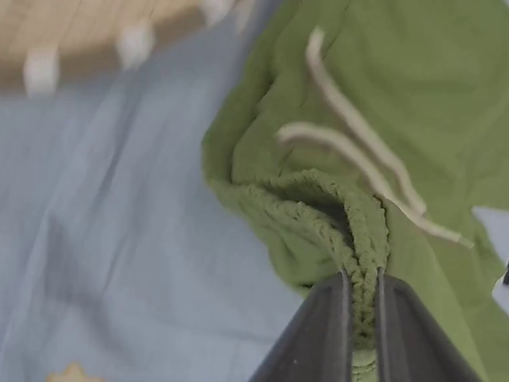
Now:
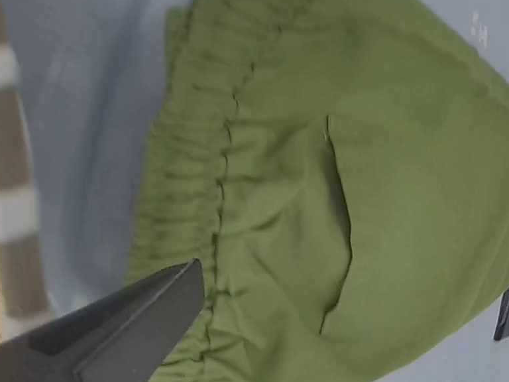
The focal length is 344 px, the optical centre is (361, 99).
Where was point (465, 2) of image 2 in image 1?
out of view
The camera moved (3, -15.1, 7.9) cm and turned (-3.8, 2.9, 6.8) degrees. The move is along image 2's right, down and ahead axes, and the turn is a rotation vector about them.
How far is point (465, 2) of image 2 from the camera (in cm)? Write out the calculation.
In image 1: out of view, so can't triangulate
Estimated depth ≈ 35.2 cm
